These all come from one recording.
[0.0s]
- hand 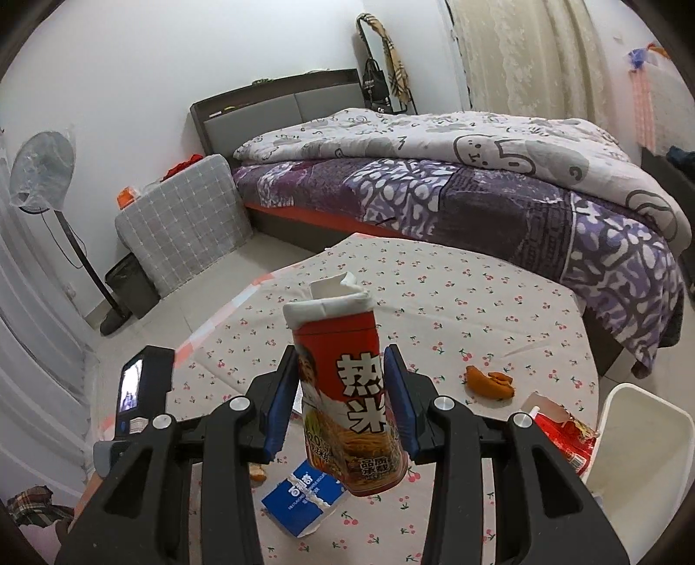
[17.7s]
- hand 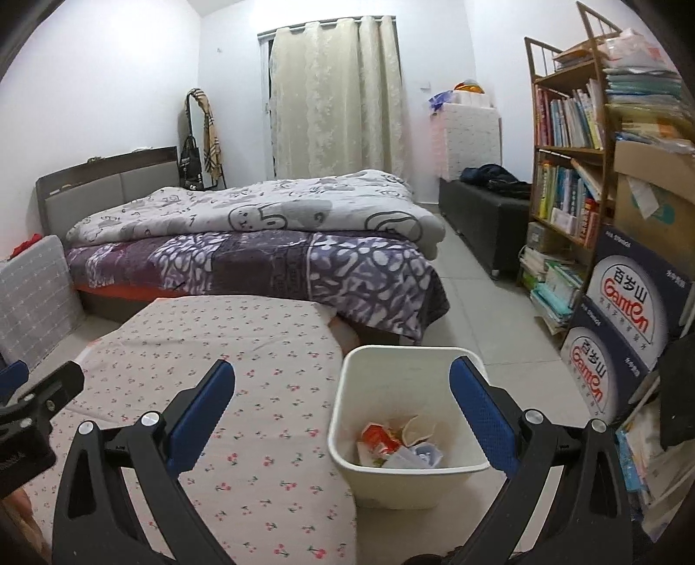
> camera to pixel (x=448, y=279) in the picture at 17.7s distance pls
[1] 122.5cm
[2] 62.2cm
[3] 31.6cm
1
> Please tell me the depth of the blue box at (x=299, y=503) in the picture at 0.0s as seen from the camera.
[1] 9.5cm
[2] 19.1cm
2
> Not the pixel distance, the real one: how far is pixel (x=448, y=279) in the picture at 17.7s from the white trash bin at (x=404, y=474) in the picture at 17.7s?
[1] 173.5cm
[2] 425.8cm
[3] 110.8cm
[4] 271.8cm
3
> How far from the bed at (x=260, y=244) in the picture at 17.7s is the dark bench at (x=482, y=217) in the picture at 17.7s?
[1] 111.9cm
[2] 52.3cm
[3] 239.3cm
1
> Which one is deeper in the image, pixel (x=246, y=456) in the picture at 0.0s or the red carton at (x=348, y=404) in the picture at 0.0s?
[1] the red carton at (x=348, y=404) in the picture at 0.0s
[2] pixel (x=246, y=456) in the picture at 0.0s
1
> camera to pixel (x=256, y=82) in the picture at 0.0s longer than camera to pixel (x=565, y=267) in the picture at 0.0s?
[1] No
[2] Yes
2
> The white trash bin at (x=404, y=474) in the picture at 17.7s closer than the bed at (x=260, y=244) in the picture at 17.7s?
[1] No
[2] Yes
2
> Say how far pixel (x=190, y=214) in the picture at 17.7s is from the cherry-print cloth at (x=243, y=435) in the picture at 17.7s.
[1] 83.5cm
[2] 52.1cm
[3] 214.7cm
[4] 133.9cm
1
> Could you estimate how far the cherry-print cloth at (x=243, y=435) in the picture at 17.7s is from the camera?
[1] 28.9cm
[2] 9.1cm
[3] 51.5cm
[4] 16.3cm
1
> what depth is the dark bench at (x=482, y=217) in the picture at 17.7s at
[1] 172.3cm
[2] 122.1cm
2
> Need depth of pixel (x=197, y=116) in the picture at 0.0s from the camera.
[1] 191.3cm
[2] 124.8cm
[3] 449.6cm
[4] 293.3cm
2
